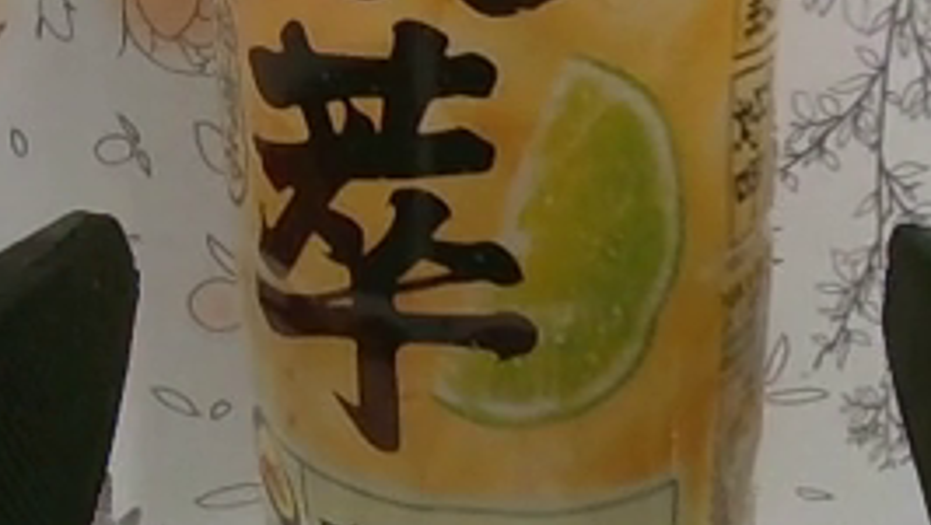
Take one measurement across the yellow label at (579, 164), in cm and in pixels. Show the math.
True size: about 5.3 cm
Edge pixels: (253, 164), (771, 164)
Size in pixels = 771 - 253 = 518 px
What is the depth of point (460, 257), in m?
0.131
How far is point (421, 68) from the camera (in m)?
0.124
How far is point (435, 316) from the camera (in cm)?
13.4
